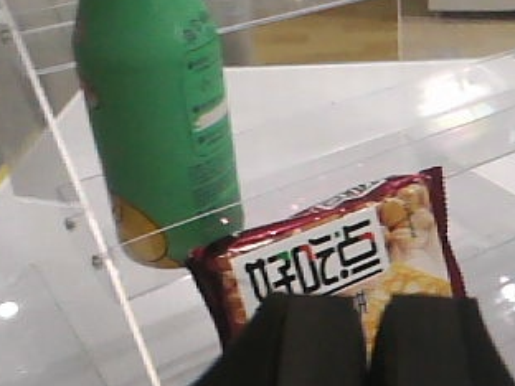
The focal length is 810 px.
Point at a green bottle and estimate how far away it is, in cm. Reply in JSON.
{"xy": [146, 33], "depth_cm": 35.5}
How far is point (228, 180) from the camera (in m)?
0.406
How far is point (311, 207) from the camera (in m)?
0.416
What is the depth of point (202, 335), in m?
0.520
